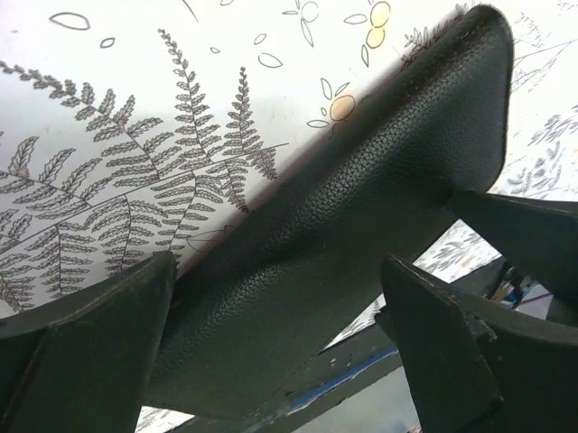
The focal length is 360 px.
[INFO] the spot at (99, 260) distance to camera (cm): 13.5
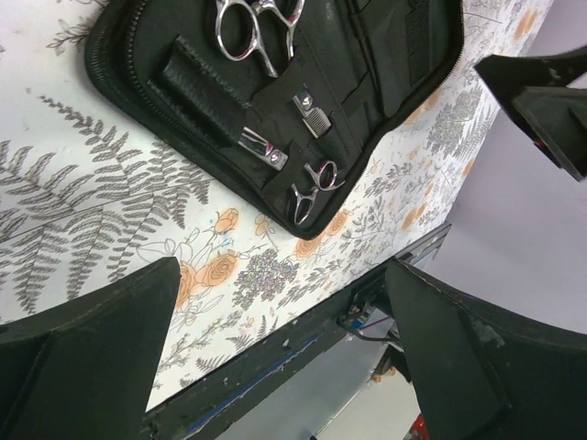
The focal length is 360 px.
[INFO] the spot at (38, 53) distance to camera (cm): 11.8
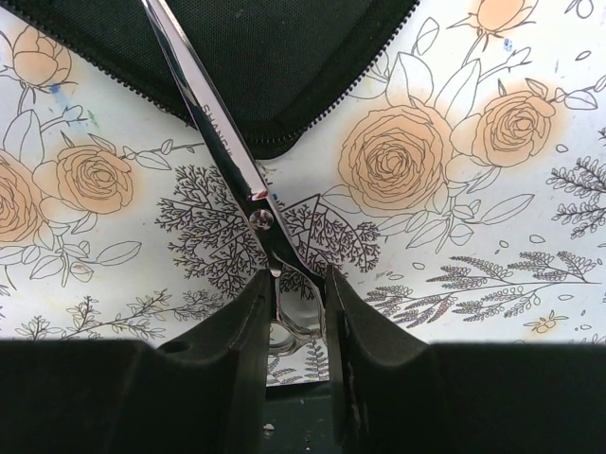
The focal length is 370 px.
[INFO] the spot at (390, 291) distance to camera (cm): 15.8
